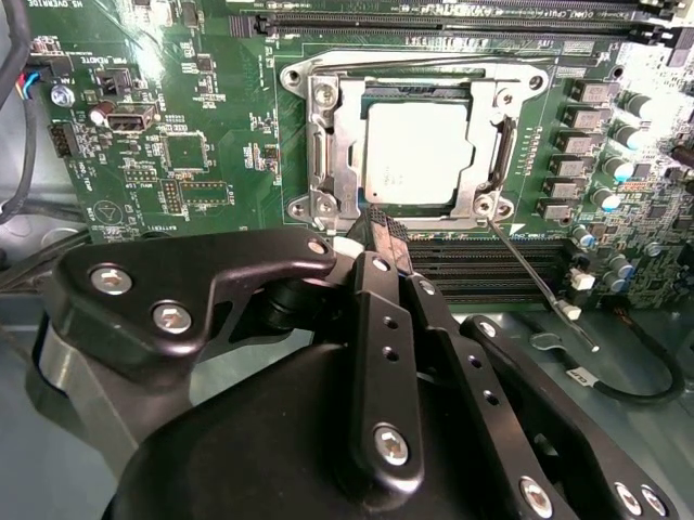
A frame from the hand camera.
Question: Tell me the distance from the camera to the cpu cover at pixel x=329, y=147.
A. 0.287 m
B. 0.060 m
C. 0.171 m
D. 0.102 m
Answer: C. 0.171 m

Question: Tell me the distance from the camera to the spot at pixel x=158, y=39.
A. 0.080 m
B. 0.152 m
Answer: B. 0.152 m

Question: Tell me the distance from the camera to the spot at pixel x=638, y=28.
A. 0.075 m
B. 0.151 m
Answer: B. 0.151 m

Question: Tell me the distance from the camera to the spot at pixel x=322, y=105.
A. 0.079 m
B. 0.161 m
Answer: B. 0.161 m

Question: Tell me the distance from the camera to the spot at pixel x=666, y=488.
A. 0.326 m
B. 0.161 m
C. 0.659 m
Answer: B. 0.161 m

